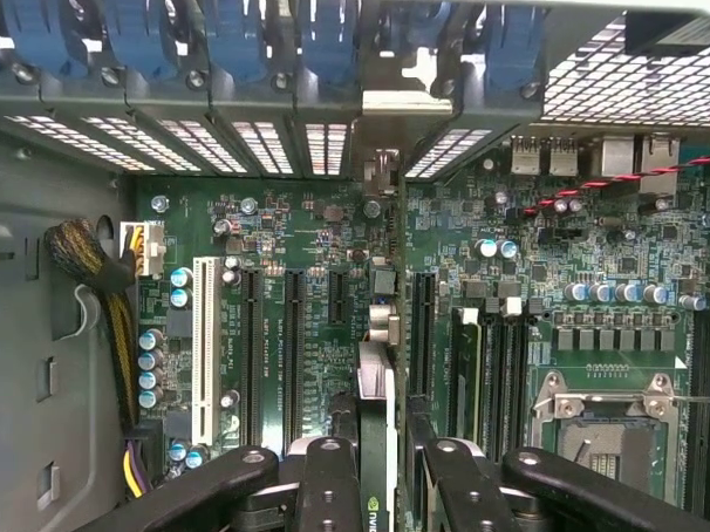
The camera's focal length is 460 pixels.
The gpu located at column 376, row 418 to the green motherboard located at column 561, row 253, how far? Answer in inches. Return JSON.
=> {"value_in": 5.7}
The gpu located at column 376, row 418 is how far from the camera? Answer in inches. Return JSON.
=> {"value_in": 5.2}
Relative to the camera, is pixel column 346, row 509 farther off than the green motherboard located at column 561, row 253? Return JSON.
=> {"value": false}
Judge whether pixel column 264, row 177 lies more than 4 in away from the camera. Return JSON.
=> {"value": true}
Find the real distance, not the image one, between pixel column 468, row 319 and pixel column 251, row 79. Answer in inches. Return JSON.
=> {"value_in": 5.5}
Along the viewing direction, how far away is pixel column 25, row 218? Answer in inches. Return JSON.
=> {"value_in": 5.7}
